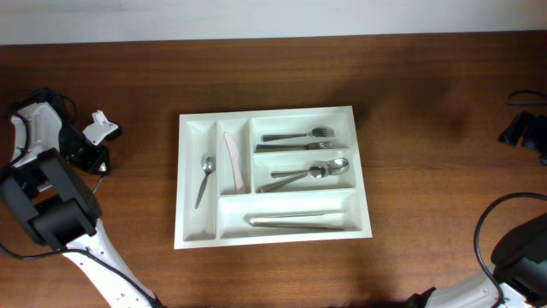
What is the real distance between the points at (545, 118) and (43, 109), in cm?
89.1
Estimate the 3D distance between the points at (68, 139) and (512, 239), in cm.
78.9
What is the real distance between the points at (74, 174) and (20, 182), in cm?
7.4
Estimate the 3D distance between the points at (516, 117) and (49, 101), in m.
0.863
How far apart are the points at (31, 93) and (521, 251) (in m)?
0.894
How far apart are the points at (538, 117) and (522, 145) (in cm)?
5.6
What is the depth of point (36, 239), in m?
0.560
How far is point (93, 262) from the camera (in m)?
0.605
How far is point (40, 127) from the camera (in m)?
0.630
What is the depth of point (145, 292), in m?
0.691
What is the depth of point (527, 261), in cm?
48.1
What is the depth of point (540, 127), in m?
0.701
